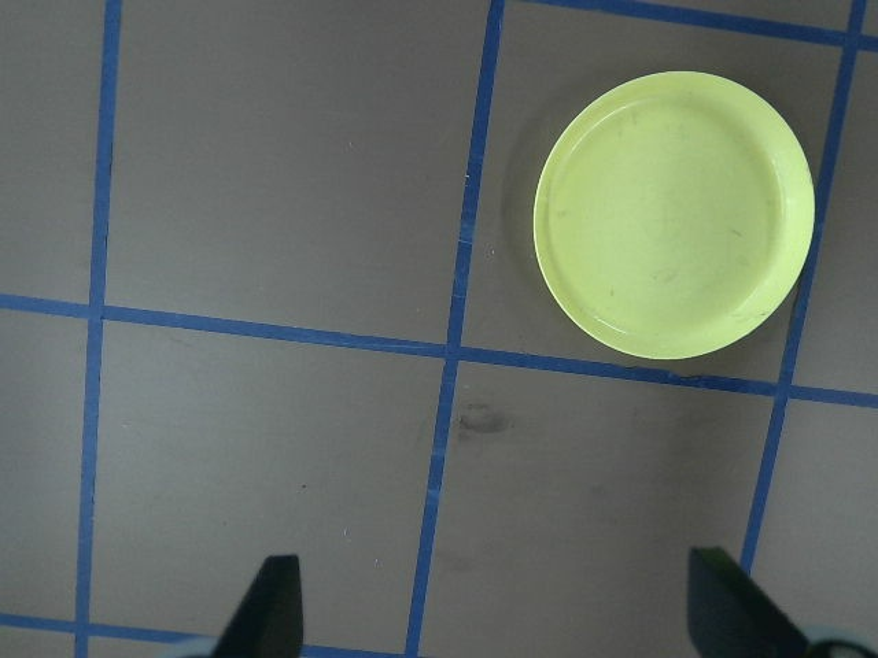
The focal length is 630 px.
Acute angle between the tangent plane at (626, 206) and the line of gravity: 90 deg
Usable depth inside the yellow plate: 12 mm
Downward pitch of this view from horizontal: 81 deg
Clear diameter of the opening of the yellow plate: 177 mm
